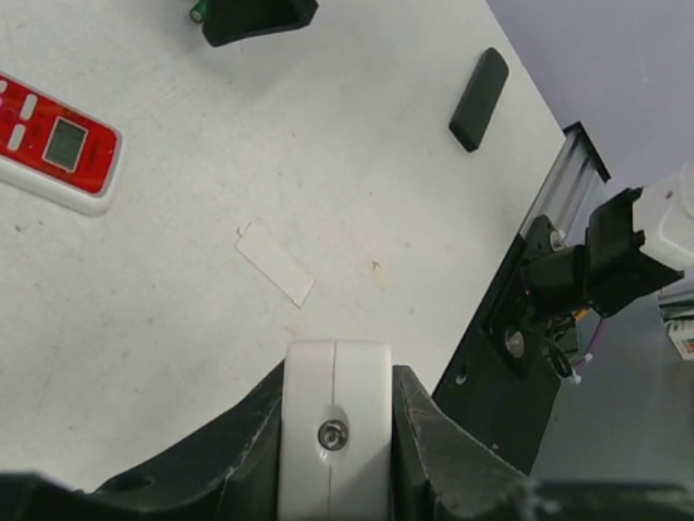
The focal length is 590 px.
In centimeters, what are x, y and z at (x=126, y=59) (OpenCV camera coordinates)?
(-13.3, -12.1, 37.0)

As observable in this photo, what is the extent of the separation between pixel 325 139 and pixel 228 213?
0.386ft

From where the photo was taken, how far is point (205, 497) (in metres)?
0.064

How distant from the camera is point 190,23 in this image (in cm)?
41.1

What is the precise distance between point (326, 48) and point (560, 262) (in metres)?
0.285

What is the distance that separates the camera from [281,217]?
0.414 metres

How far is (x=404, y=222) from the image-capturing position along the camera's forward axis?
0.501 metres

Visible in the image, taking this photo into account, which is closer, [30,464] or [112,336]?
[30,464]

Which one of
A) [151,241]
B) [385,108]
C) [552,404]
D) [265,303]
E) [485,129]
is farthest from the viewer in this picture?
[485,129]

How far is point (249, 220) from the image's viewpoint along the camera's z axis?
0.395 m

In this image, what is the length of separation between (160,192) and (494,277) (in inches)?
13.15

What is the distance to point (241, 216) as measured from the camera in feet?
1.287

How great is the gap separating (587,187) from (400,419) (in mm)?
738

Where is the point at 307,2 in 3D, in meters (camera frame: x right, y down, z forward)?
(-0.021, -0.139, 0.328)

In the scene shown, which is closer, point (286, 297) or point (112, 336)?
point (112, 336)

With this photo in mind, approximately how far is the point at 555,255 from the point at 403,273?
0.175 meters

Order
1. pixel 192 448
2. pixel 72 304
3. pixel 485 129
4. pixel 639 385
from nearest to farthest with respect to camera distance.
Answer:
1. pixel 192 448
2. pixel 72 304
3. pixel 485 129
4. pixel 639 385

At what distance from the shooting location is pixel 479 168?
0.605m

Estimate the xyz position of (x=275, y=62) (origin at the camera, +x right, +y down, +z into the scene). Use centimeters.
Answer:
(-5.3, -14.7, 45.4)

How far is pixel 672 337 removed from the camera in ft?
2.694

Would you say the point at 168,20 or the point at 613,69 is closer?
the point at 168,20

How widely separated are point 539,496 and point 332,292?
1.288ft

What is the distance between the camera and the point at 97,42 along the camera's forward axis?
0.361 m
